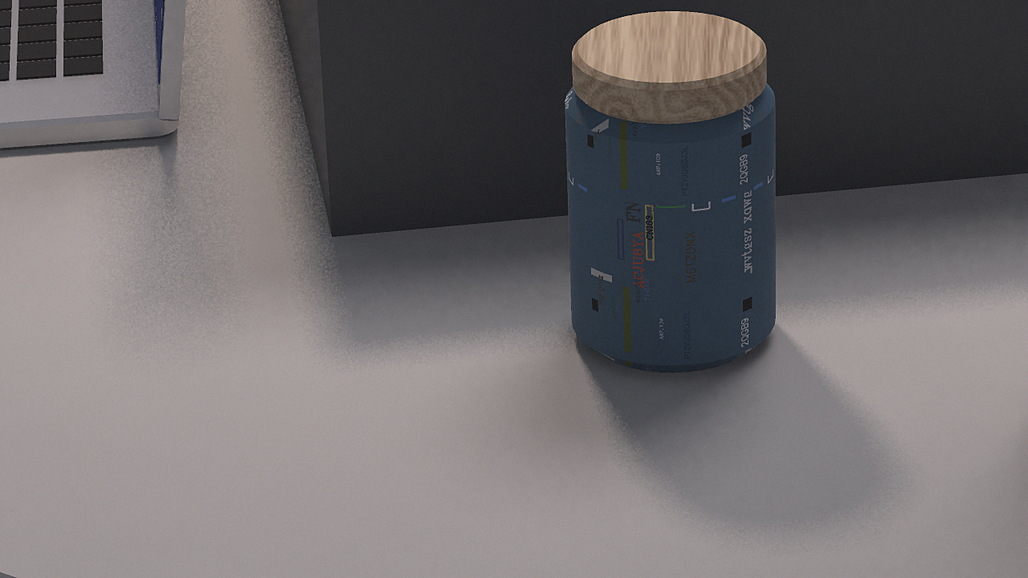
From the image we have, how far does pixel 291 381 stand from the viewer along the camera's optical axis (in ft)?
4.224

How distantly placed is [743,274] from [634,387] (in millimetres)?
54

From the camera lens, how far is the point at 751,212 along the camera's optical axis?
1262 mm

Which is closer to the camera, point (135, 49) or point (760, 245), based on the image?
point (760, 245)

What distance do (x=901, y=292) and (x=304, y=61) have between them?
269 millimetres

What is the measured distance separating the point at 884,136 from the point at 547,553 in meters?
0.296

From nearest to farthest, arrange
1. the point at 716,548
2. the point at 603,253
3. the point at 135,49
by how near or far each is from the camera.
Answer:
the point at 716,548 < the point at 603,253 < the point at 135,49

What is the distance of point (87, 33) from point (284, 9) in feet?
0.275

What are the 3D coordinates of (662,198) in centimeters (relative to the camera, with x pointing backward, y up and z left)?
(-124.8, 3.0, -5.0)

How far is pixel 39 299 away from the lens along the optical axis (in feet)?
4.435

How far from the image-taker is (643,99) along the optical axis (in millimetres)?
1236

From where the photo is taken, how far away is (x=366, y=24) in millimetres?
1354

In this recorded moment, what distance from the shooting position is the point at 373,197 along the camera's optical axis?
138.5 cm

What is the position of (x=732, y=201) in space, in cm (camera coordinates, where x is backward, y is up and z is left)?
(-125.4, 2.9, -7.4)

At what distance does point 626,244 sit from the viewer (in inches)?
49.59

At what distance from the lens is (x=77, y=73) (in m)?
1.505

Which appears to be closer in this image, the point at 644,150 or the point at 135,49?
the point at 644,150

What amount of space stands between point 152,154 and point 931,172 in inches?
12.00

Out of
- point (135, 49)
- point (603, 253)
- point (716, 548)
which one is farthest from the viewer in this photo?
point (135, 49)

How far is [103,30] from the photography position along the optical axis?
1.547 m

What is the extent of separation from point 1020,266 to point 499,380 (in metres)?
0.203

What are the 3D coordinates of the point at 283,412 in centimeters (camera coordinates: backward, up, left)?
(-126.8, -4.2, 7.9)
